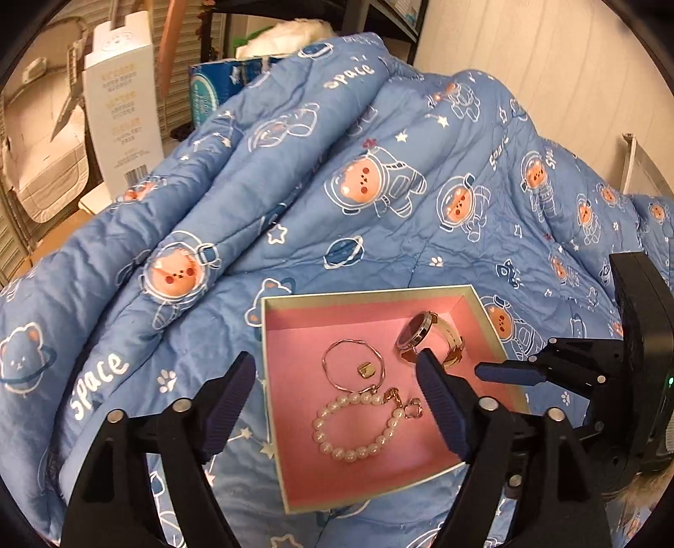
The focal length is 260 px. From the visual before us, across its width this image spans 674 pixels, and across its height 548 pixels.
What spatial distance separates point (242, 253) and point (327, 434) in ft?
0.610

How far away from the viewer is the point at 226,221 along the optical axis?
201mm

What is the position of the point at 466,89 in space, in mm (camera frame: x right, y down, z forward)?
(174, -260, 241)

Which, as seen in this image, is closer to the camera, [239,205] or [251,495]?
[251,495]

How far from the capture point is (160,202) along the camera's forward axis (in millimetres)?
184

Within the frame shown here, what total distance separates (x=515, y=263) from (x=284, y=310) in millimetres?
362

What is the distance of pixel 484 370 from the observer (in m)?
0.168

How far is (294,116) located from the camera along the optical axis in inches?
8.96

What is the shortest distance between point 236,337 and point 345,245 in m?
0.155

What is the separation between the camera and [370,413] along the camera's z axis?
18.7 cm

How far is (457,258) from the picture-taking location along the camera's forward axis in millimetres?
319

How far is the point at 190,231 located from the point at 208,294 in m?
0.062

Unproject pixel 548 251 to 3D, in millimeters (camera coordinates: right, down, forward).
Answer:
(412, -64, 373)

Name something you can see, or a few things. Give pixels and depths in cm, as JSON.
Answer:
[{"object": "blue astronaut-print quilt", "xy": [357, 139], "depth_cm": 29.0}]

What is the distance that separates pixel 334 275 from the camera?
0.270 m

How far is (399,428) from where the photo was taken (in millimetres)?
181

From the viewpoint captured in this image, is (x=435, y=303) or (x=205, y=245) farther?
(x=435, y=303)

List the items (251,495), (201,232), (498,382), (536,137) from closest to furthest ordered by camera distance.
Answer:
(251,495) < (498,382) < (201,232) < (536,137)
